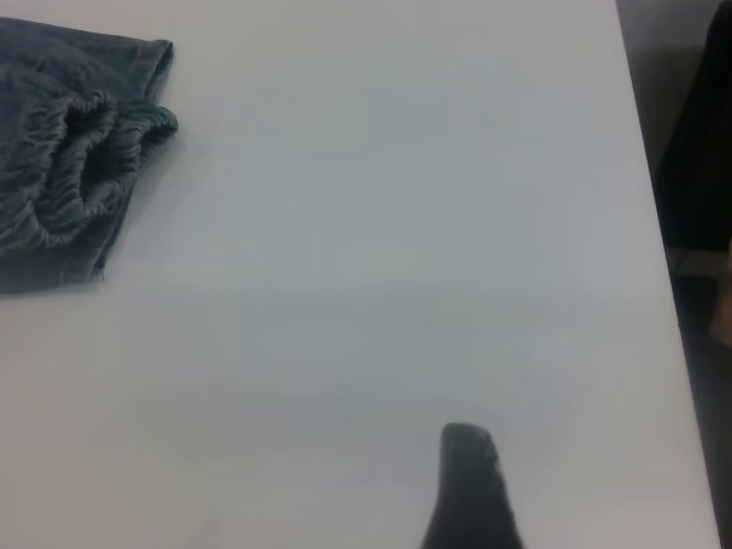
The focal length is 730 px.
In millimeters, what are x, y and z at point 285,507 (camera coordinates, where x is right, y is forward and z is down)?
(-44, 400, 127)

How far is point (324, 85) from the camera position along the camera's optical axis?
579 millimetres

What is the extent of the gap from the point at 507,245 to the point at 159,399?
0.244m

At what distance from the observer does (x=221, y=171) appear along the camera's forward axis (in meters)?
0.528

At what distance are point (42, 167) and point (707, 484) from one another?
1.413 feet

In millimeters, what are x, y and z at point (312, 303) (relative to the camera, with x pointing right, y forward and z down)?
(-34, 469, 19)

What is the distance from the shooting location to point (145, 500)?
0.401 metres

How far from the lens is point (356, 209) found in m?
0.511

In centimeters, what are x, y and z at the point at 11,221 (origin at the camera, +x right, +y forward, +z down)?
(-21.5, 44.6, -3.2)

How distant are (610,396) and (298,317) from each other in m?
0.194

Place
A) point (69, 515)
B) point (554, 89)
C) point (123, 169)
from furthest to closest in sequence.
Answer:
point (554, 89) > point (123, 169) > point (69, 515)

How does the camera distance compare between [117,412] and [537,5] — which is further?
[537,5]

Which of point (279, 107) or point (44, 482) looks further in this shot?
point (279, 107)

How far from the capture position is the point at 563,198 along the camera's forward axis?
0.520 metres

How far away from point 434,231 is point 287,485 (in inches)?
7.76

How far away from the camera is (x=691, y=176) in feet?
2.643

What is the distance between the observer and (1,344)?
1.479 feet

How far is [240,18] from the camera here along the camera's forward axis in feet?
2.041

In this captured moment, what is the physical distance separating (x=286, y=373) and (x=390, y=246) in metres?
0.114

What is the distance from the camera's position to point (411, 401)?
43.4 cm

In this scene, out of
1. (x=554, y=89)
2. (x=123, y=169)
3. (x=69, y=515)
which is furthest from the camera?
(x=554, y=89)

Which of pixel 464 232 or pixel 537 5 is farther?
pixel 537 5

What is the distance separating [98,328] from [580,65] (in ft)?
1.369
